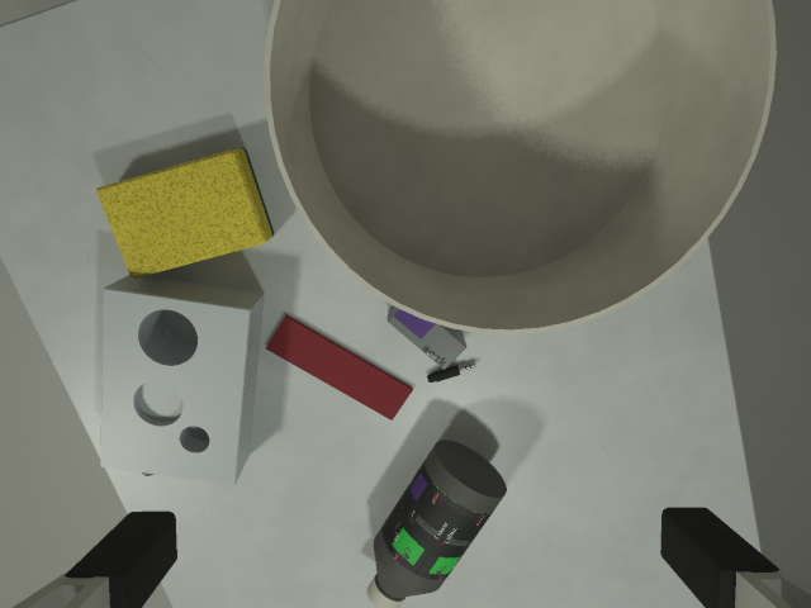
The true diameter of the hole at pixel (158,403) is 3.6 centimetres.
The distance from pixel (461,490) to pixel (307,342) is 15.9 centimetres.
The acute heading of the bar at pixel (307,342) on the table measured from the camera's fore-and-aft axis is 59°.
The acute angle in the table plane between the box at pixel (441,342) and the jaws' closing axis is 42°.
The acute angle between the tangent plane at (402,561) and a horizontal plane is 27°.
